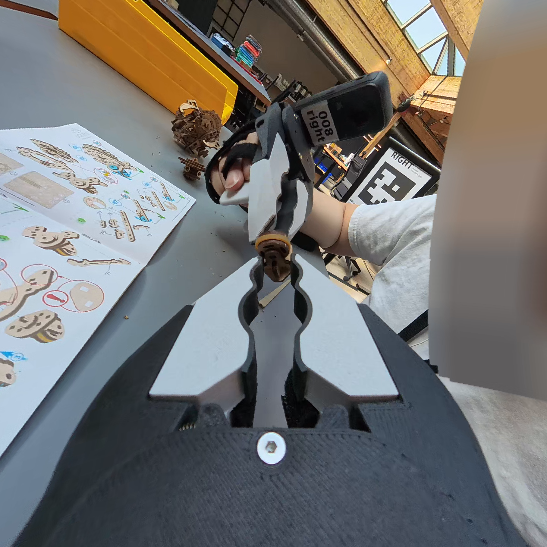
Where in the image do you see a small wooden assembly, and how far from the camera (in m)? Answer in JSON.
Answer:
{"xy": [274, 259], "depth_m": 0.145}

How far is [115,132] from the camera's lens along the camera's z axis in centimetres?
31.7

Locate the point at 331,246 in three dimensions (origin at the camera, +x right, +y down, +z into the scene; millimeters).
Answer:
(121, -54, 496)

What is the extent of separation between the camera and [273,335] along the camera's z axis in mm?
241

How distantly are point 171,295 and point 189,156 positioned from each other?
30.4 centimetres

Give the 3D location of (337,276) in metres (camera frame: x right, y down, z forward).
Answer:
(0.705, 0.037, 2.607)

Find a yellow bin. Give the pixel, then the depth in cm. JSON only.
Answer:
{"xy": [146, 52], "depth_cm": 44.2}

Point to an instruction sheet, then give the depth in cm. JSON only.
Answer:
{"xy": [68, 224], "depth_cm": 18.4}

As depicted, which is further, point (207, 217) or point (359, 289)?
point (359, 289)

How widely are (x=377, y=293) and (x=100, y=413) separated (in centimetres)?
39.4

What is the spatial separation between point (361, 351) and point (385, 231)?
0.393 meters

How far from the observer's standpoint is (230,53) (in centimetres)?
246.9

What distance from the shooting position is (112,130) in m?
0.315

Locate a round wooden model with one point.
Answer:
(197,132)

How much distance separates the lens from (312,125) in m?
0.251

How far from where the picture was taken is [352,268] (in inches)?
120.47

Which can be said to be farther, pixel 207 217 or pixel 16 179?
pixel 207 217

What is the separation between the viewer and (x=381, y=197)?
90.0 centimetres

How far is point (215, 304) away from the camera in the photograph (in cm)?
9.6

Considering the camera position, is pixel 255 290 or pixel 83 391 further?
pixel 83 391

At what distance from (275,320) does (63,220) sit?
0.643 ft
